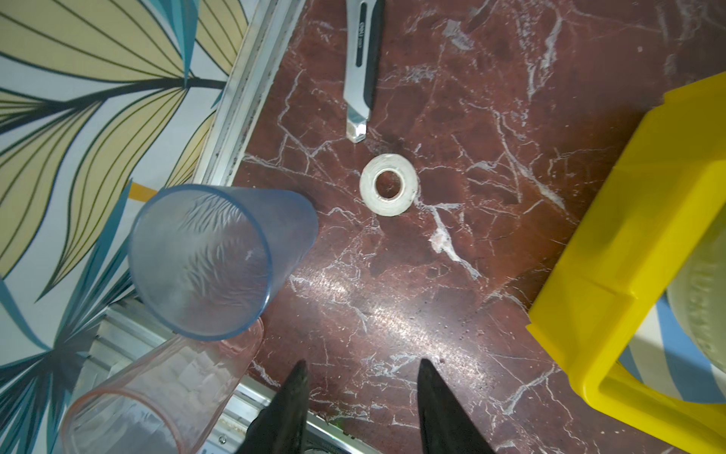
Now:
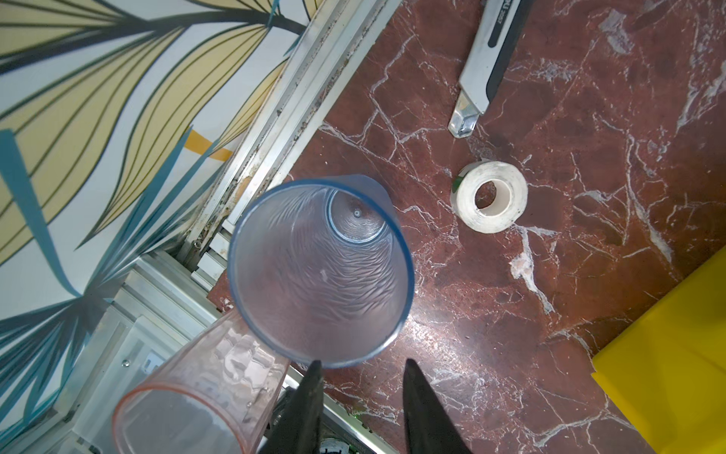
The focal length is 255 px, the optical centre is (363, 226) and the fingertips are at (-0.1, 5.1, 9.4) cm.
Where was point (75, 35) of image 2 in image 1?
[2, 122]
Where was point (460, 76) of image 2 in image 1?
[343, 94]
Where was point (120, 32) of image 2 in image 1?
[41, 114]
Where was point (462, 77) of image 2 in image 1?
[344, 94]
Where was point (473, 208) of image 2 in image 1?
[375, 197]
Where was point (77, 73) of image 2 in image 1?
[8, 151]
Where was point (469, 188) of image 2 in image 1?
[367, 181]
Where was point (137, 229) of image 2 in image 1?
[97, 279]
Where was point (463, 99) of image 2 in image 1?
[350, 111]
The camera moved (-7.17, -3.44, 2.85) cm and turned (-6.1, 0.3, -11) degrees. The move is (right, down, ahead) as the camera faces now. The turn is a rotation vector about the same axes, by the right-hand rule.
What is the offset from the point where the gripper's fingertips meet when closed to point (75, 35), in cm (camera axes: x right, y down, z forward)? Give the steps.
In image 1: (2, 122)
Lens distortion: small
With the camera's turn undone = (2, 122) rotated by (6.1, -0.3, 11) degrees = (5, 14)
Shift in x = 5 - 75 = -70 px
Pixels from centre = 5 - 363 = -358 px
Depth = (focal length × move right - pixels from centre × move ahead) / shift = (255 × (-7.17) - (-358) × 2.85) / (-70) = (-1828.35 - (-1020.3)) / (-70) = -808.05 / (-70) = 11.5 cm
Right of the camera ≈ -13.0 cm
Down from the camera ≈ -8.0 cm
From the fingertips = (right, down, depth) - fingertips = (-13.0, -8.0, 11.5) - (-0.1, 5.1, 9.4) = (-12.9, -13.1, 2.1) cm
Is that point where the fingertips would close? no
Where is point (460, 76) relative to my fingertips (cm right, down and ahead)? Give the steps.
In image 1: (343, 94)
Lens distortion: small
With the camera's turn undone = (343, 94) rotated by (6.1, -0.3, 11) degrees = (370, 56)
Shift in x = 370 - 460 = -90 px
Pixels from centre = 370 - 363 = 7 px
Depth = (focal length × move right - pixels from centre × move ahead) / shift = (255 × (-7.17) - 7 × 2.85) / (-90) = (-1828.35 - 19.95) / (-90) = -1848.3 / (-90) = 20.5 cm
Right of the camera ≈ 7.9 cm
Down from the camera ≈ -11.2 cm
From the fingertips = (right, down, depth) - fingertips = (7.9, -11.2, 20.5) - (-0.1, 5.1, 9.4) = (8.0, -16.3, 11.1) cm
Is that point where the fingertips would close? no
